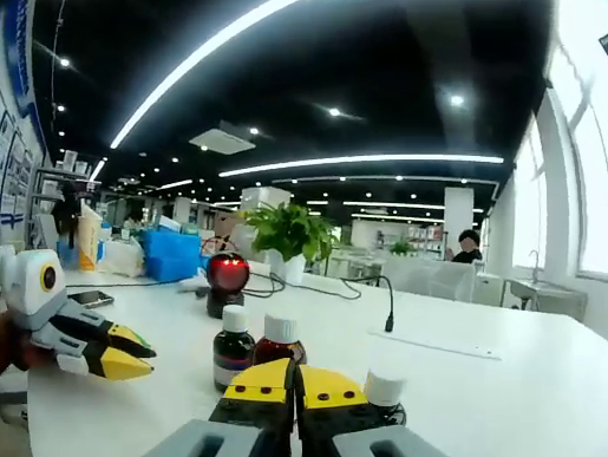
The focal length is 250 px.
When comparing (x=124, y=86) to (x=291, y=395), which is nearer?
(x=291, y=395)

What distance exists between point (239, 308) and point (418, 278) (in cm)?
106.9

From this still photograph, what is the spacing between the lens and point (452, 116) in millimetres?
2665

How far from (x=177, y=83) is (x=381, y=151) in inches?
131.83

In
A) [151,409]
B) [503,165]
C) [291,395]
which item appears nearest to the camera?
[291,395]

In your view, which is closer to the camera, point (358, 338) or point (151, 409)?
point (151, 409)

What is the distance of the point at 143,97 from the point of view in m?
2.715

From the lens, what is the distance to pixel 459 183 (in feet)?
14.316

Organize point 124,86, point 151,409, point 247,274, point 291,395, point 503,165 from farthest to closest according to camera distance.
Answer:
point 503,165 > point 124,86 > point 247,274 > point 151,409 > point 291,395

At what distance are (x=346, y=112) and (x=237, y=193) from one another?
290.8cm

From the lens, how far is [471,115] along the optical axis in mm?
2504

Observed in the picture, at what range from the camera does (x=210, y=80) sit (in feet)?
8.604

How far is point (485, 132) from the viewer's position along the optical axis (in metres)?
2.718

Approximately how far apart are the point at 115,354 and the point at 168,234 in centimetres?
55.2

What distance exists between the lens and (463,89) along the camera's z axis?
83.94 inches

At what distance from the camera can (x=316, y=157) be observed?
450.8 cm

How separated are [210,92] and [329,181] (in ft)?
9.926

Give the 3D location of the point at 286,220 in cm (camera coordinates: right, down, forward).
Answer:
(-6.5, -3.1, 92.5)

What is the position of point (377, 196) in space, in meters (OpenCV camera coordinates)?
(1.582, -0.700, 5.218)

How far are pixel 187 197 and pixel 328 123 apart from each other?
343.9 cm

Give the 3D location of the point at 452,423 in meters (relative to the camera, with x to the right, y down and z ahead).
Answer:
(0.163, 0.207, 0.170)

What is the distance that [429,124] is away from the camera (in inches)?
117.53
